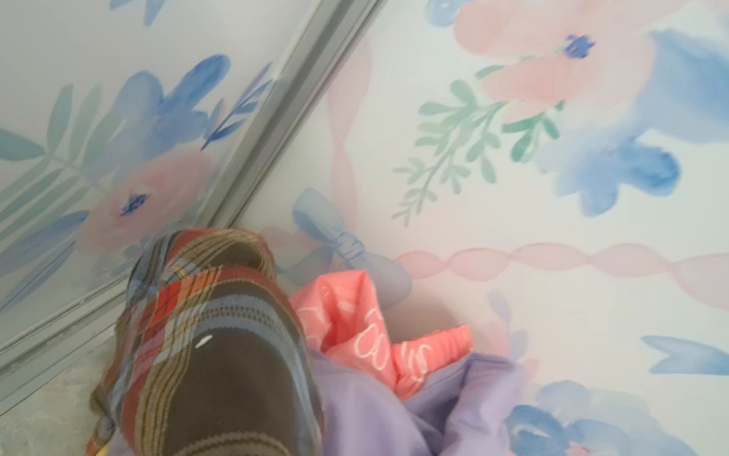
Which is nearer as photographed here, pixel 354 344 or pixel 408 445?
pixel 408 445

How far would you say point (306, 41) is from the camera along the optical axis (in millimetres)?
357

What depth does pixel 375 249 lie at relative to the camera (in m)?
0.444

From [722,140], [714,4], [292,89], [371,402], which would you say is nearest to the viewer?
[371,402]

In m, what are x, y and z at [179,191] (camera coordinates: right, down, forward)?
(-0.174, -0.031, 0.390)

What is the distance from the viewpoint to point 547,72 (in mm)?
335

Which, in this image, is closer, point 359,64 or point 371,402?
point 371,402

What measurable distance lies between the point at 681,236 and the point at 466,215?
137mm

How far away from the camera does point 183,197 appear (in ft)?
1.335

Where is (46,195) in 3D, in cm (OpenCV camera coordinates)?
(-18.8, -1.8, 23.2)

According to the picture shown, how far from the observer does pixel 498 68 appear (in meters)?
0.345

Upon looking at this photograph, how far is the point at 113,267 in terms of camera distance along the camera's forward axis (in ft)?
1.294

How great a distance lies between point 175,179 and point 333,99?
6.09 inches

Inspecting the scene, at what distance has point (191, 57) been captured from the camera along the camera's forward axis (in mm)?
258

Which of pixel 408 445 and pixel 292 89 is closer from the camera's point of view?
pixel 408 445

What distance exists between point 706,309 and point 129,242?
45.3cm

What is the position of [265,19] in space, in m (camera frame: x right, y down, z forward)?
(-0.069, -0.131, 0.300)

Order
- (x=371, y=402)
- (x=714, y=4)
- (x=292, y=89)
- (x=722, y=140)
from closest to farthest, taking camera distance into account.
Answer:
(x=371, y=402), (x=714, y=4), (x=722, y=140), (x=292, y=89)

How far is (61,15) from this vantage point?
0.161 meters

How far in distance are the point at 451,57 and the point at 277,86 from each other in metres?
0.141

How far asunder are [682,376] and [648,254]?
3.74 inches

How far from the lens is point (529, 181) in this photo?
367mm

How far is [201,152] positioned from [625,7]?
30.7 centimetres
